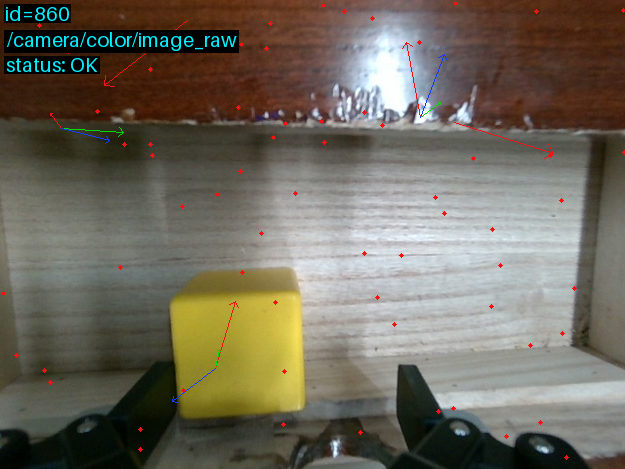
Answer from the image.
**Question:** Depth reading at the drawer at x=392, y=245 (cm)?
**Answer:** 19.4 cm

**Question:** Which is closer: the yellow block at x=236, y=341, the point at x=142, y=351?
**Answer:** The yellow block at x=236, y=341

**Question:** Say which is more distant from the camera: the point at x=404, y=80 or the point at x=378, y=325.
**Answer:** The point at x=378, y=325

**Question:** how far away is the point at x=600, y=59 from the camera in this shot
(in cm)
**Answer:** 10.9 cm

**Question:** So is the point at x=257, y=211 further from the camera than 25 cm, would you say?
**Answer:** No

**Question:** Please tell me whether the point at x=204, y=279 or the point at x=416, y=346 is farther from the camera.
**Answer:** The point at x=416, y=346

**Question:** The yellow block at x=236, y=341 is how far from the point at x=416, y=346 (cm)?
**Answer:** 10.3 cm

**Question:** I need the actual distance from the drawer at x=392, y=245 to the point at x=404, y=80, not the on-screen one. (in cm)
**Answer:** 10.4 cm

